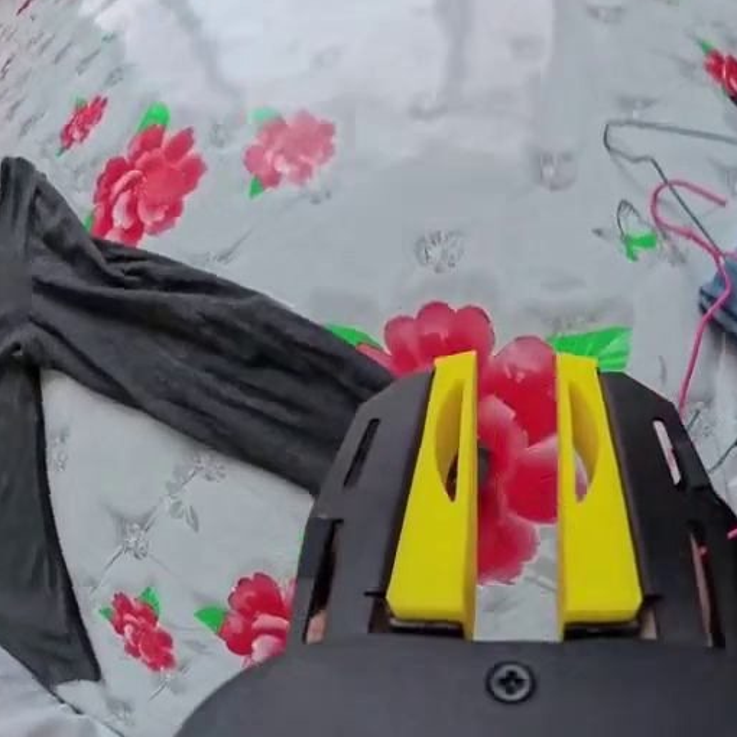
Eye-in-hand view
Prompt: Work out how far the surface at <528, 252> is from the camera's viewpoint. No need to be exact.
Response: It's 10 in away.

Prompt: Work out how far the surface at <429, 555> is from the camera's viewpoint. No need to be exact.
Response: It's 3 in away.

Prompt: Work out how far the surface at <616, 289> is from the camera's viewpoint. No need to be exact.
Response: It's 9 in away.

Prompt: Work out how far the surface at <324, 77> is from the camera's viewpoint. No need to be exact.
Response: It's 12 in away.

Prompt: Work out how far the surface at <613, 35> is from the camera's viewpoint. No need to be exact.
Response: It's 10 in away.

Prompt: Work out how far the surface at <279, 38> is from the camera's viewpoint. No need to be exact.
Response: It's 13 in away.

